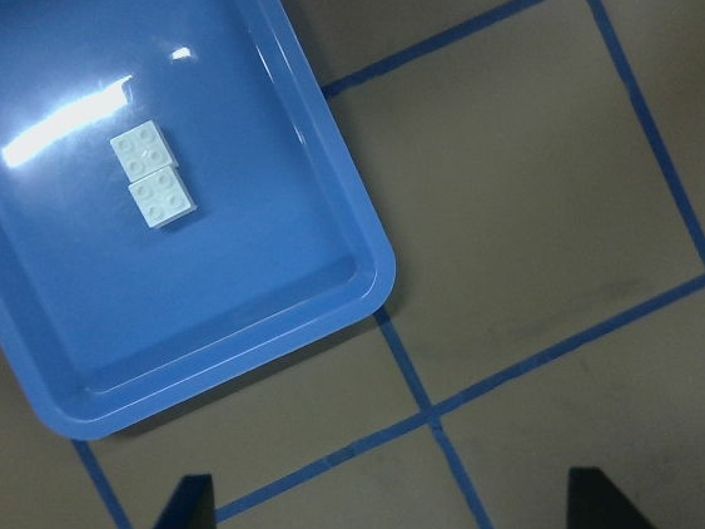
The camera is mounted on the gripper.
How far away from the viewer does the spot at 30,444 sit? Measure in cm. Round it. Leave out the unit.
41
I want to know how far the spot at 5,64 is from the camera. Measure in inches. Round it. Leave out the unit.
16
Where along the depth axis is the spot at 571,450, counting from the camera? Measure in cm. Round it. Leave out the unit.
43
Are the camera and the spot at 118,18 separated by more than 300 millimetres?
yes
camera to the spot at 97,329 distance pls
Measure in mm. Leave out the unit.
414
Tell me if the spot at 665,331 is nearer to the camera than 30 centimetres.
no
